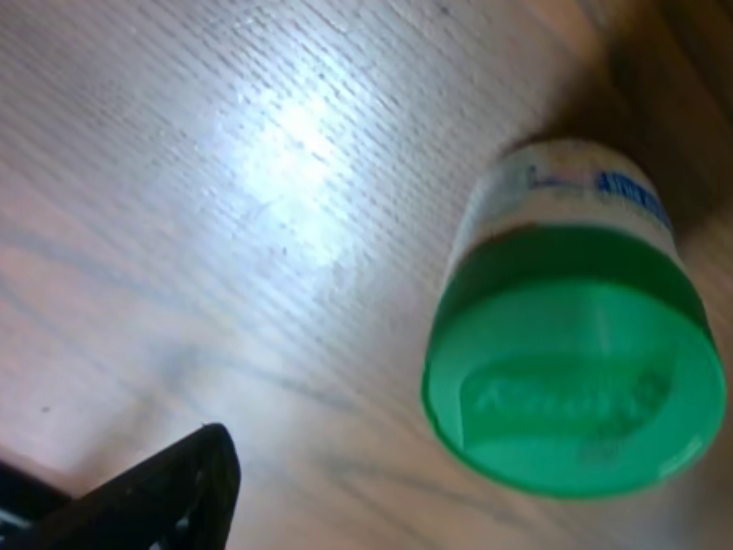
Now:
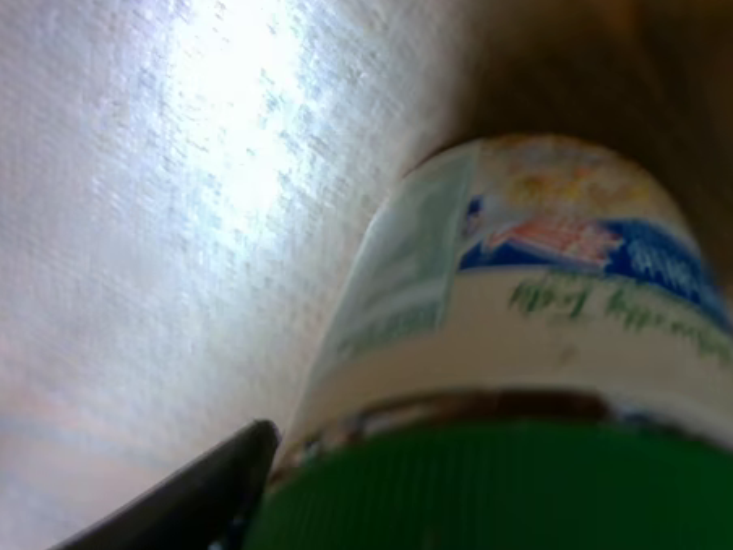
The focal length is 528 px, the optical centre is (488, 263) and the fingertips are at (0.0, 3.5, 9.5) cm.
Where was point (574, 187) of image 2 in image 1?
[582, 159]
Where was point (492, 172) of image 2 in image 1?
[540, 155]
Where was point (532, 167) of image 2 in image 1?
[560, 152]
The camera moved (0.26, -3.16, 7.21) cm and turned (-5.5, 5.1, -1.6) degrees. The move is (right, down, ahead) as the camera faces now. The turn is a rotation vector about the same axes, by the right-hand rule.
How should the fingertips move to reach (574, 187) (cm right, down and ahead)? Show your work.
Match in image 1: (582, 159)
Lens distortion: small
With the camera's turn undone = (582, 159) rotated by (5.5, -5.1, 1.6) degrees = (539, 109)
Parallax in y = 109 - 187 = -78 px
Pixels from centre = 109 - 263 = -154 px
Depth = (focal length * move down - pixels from centre * move ahead) / parallax = (528 * (-3.16) - (-154) * 7.21) / (-78) = (-1668.48 - (-1110.34)) / (-78) = -558.14 / (-78) = 7.2 cm
Right of the camera = (x - centre x) * depth / focal length = (574 - 488) * 7.2 / 528 = 1.2 cm
Down from the camera = (y - centre y) * depth / focal length = (187 - 263) * 7.2 / 528 = -1.0 cm
From the fingertips = (right, down, depth) - fingertips = (1.2, -1.0, 7.2) - (0.0, 3.5, 9.5) = (1.2, -4.5, -2.3) cm
If I closed now, would that point be between the fingertips? no
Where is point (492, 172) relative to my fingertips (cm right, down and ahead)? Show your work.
Match in image 1: (540, 155)
Lens distortion: small
With the camera's turn undone = (540, 155) rotated by (5.5, -5.1, 1.6) degrees = (497, 103)
Parallax in y = 103 - 172 = -69 px
Pixels from centre = 103 - 263 = -160 px
Depth = (focal length * move down - pixels from centre * move ahead) / parallax = (528 * (-3.16) - (-160) * 7.21) / (-69) = (-1668.48 - (-1153.6)) / (-69) = -514.88 / (-69) = 7.5 cm
Right of the camera = (x - centre x) * depth / focal length = (492 - 488) * 7.5 / 528 = 0.1 cm
Down from the camera = (y - centre y) * depth / focal length = (172 - 263) * 7.5 / 528 = -1.3 cm
From the fingertips = (right, down, depth) - fingertips = (0.1, -1.3, 7.5) - (0.0, 3.5, 9.5) = (0.1, -4.8, -2.0) cm
If I closed now, would that point be between the fingertips? no
